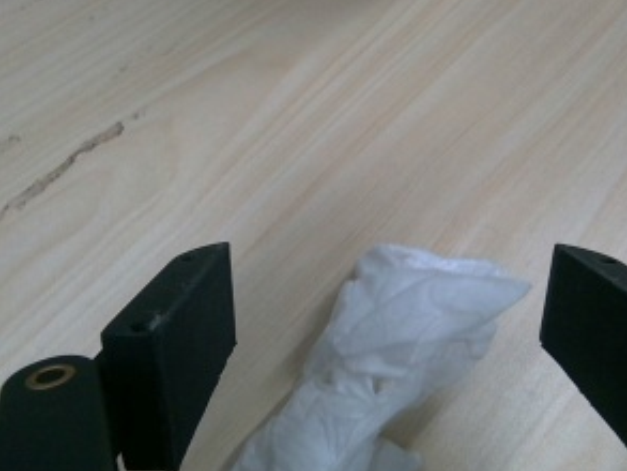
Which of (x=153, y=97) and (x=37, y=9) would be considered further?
(x=37, y=9)

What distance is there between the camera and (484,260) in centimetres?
15.4

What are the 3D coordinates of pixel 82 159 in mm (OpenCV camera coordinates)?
(-85, -28, 178)

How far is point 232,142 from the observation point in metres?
0.180

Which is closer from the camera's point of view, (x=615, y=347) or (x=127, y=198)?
(x=615, y=347)

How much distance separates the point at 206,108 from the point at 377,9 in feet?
0.299

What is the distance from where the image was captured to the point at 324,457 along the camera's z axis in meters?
0.118

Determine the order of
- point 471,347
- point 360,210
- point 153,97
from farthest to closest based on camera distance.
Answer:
point 153,97, point 360,210, point 471,347

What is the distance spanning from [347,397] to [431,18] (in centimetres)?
17.1

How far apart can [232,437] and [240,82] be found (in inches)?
5.26

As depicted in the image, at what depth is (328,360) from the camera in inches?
5.07

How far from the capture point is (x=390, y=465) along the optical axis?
129 millimetres

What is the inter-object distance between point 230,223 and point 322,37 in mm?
96

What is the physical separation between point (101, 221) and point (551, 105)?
0.589ft

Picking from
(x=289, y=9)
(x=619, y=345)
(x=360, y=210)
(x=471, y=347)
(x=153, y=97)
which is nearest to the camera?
(x=619, y=345)

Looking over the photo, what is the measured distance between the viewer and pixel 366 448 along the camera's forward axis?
12.5cm

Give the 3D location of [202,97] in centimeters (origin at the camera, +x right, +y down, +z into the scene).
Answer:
(-4.4, -5.5, 18.9)

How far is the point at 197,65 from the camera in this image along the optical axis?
7.73 inches

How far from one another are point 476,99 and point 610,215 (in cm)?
6.9

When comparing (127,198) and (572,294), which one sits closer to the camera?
(572,294)

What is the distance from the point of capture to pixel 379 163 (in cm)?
17.5

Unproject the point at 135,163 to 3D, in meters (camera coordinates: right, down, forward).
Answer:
(-0.065, -0.026, 0.176)

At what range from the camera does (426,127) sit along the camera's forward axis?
0.597 feet
